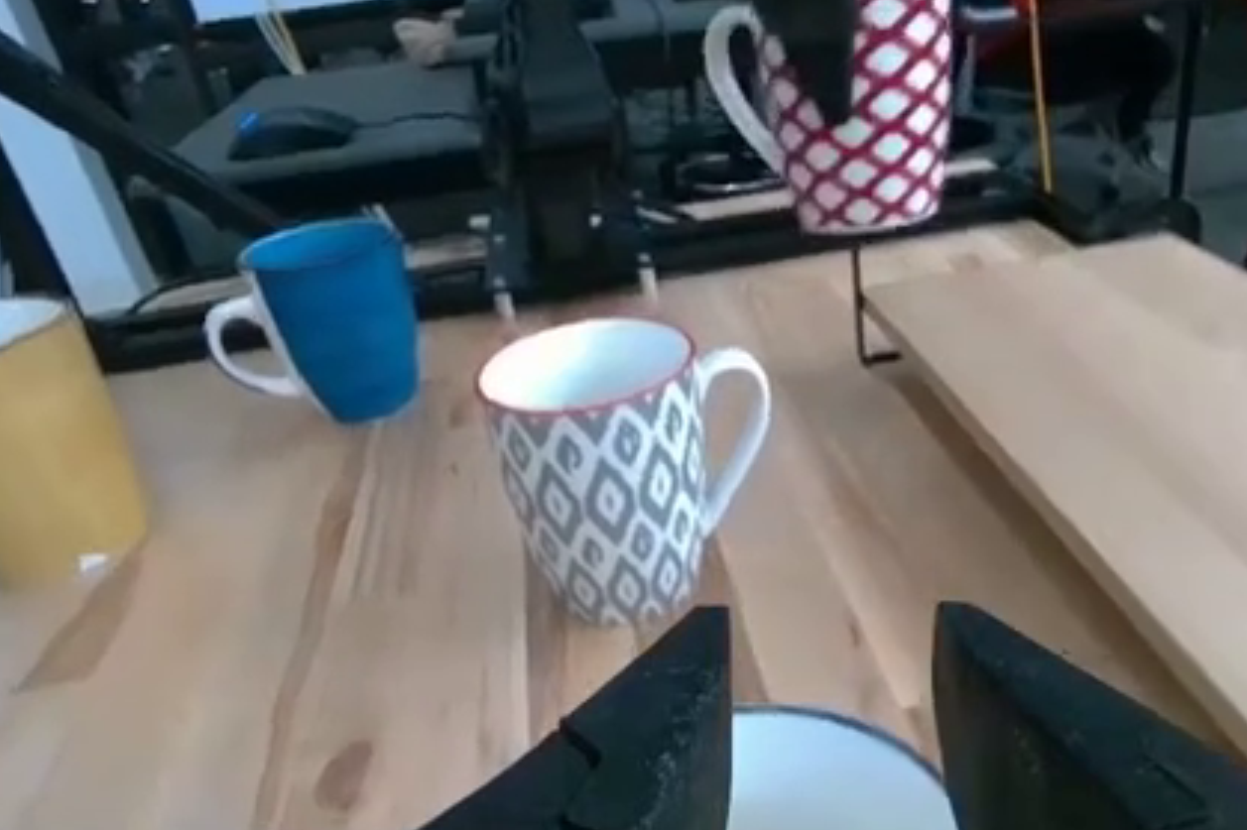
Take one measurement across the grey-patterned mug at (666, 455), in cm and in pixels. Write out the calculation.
Physical span ≈ 10.6 cm
Edge pixels: (512, 499), (767, 428)
Apparent span = √((767 − 512)² + (499 − 428)²) = 265 px
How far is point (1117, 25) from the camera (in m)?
2.405
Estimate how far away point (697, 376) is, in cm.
36.9
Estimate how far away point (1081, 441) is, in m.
0.399
